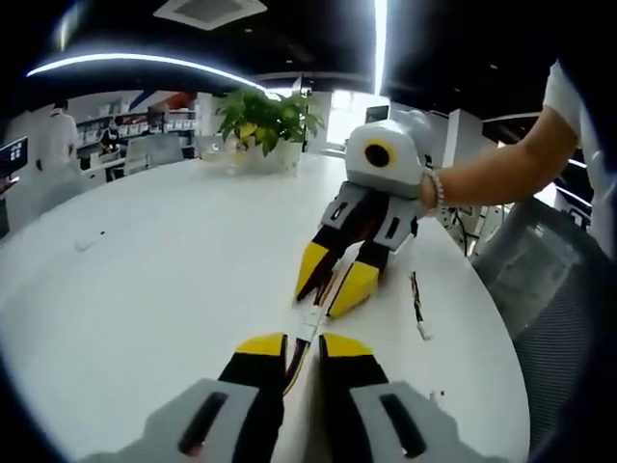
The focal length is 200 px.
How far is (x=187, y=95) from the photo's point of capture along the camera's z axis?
425.7 centimetres

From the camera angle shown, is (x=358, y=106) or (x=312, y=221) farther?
(x=358, y=106)

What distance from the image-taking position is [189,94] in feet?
14.036

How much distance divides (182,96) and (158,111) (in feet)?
8.699

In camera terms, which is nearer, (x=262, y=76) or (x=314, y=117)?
(x=314, y=117)

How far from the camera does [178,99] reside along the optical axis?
13.367 ft

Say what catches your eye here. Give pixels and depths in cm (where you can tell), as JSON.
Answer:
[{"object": "white table", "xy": [164, 260], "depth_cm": 18.9}, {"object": "spare cable", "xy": [418, 304]}, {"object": "potted plant", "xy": [265, 121], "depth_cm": 54.8}, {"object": "wire", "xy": [297, 355]}]

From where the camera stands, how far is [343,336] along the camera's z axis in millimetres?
140

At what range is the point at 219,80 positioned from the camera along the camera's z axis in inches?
164.19

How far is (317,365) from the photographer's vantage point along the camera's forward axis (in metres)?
0.117

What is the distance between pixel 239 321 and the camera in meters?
0.142

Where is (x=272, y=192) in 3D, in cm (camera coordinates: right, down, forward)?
(-7.8, -11.0, 46.0)

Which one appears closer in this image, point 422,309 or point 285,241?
point 422,309

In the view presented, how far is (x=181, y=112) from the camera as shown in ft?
13.980

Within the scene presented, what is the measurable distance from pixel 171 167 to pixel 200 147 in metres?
0.541

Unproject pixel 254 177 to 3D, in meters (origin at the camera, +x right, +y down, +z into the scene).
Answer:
(-0.159, -0.196, 0.601)

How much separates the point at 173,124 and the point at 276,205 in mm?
6198

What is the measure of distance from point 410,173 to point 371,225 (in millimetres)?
76
